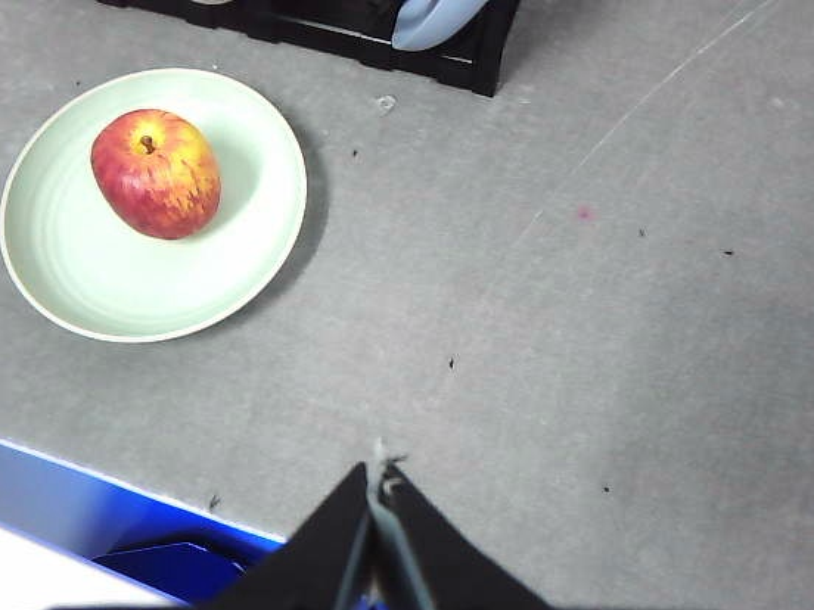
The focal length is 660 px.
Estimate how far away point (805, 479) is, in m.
0.369
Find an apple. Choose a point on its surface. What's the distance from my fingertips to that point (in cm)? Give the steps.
Where the fingertips would meet: at (376, 479), depth ~ 13.4 cm
Apple: at (157, 173), depth ~ 38.1 cm
Forward = object depth - fingertip depth = 38.1 - 13.4 = 24.7 cm
Right of the fingertips ~ -12.6 cm
Down from the fingertips ~ -12.8 cm
Straight-line distance = sqrt(forward**2 + right**2 + down**2) = sqrt(24.7**2 + (-12.6)**2 + (-12.8)**2) = 30.5 cm
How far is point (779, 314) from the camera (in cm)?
40.0
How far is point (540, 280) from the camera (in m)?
0.417
